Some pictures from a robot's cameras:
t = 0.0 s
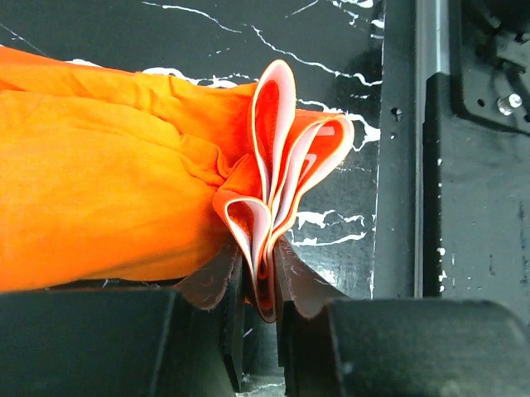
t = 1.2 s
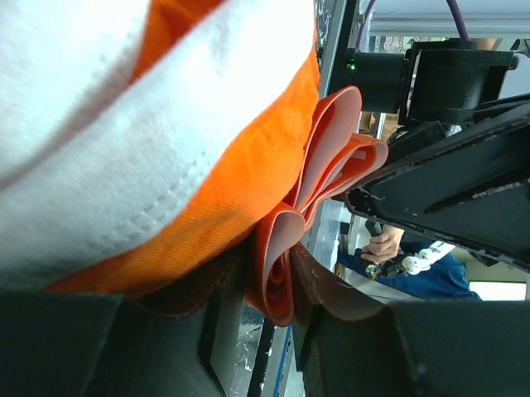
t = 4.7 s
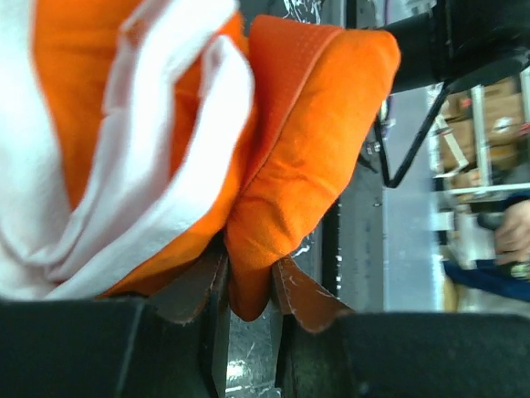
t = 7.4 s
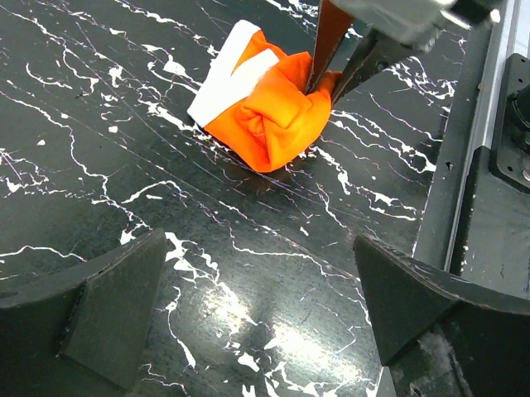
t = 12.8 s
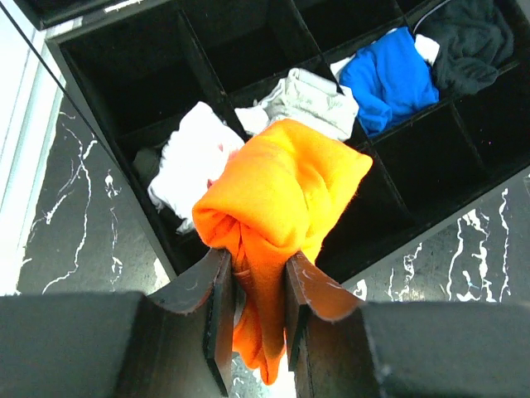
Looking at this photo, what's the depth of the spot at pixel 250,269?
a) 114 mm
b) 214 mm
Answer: a)
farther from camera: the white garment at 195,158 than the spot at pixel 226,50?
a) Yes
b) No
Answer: b)
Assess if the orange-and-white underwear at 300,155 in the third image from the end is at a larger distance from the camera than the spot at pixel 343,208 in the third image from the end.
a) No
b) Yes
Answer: a)
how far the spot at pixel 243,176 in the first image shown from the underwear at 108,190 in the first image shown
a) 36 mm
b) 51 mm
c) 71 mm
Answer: b)
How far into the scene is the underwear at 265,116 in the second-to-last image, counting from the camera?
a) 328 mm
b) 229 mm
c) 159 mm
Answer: b)
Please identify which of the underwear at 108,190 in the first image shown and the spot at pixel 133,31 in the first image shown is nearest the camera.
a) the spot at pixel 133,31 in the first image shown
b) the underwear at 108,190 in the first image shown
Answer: b)
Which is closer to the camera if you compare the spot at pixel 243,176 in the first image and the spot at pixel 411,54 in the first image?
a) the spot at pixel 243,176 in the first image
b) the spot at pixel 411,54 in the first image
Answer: a)
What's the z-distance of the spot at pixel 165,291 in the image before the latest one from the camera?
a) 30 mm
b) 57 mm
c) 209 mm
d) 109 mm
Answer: c)
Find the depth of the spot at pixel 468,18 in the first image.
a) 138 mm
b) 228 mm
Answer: b)
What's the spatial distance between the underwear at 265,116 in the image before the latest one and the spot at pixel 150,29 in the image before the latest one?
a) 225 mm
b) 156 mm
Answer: b)
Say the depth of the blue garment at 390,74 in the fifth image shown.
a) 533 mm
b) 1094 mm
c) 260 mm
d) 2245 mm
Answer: c)
